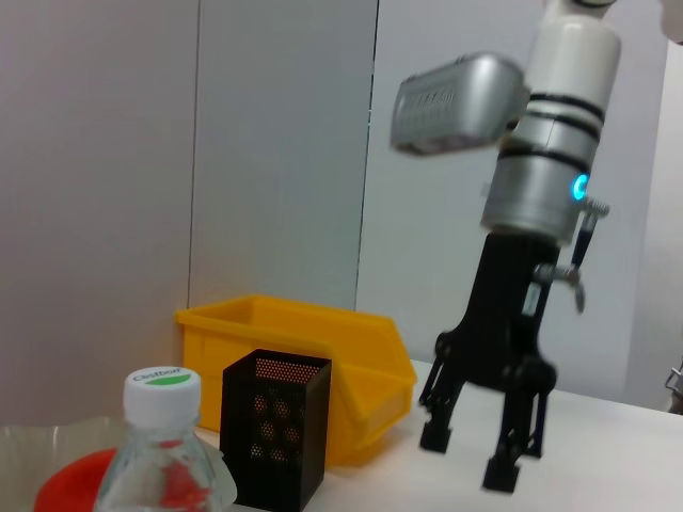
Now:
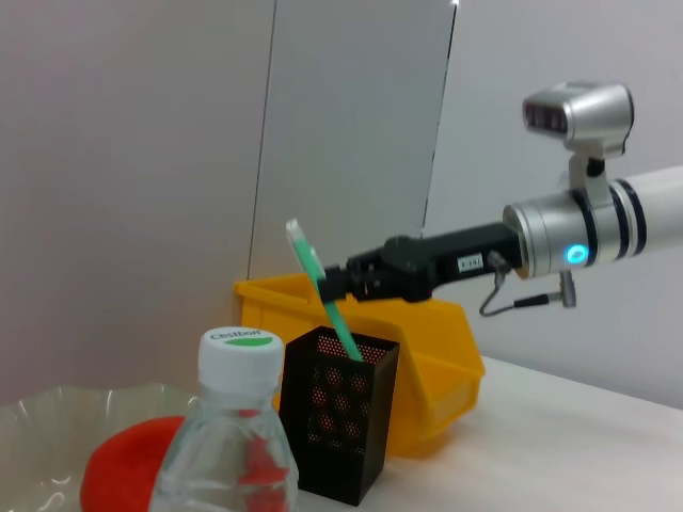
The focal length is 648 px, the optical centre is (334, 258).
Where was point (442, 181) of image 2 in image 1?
[374, 199]
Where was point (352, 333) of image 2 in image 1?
[287, 353]
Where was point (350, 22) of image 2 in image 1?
[272, 58]
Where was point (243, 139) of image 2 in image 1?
[174, 175]
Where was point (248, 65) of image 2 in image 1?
[174, 106]
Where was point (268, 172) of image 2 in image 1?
[201, 204]
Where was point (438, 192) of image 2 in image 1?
[371, 209]
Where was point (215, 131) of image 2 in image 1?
[145, 171]
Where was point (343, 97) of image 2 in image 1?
[270, 128]
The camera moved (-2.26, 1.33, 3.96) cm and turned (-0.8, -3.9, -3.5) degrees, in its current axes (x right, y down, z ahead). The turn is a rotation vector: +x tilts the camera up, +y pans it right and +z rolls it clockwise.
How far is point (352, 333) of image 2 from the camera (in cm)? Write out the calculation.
In image 1: (287, 353)
Lens distortion: small
Corrected for the turn = (287, 353) rotated by (0.8, 3.9, 3.5) degrees = (326, 342)
Parallax in x = 326 - 352 = -26 px
Pixels from centre = 326 - 334 = -8 px
Depth = (focal length * move right - pixels from centre * move ahead) / parallax = (648 * (-2.26) - (-8) * 3.96) / (-26) = (-1464.48 - (-31.68)) / (-26) = -1432.8 / (-26) = 55.1 cm
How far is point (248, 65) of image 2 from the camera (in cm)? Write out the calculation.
In image 1: (174, 106)
Lens distortion: small
Corrected for the turn = (174, 106) rotated by (0.8, 3.9, 3.5) degrees = (229, 91)
Parallax in y = 91 - 65 = 26 px
Pixels from centre = 91 - 258 = -167 px
Depth = (focal length * move down - pixels from centre * move ahead) / parallax = (648 * 1.33 - (-167) * 3.96) / 26 = (861.84 - (-661.32)) / 26 = 1523.16 / 26 = 58.6 cm
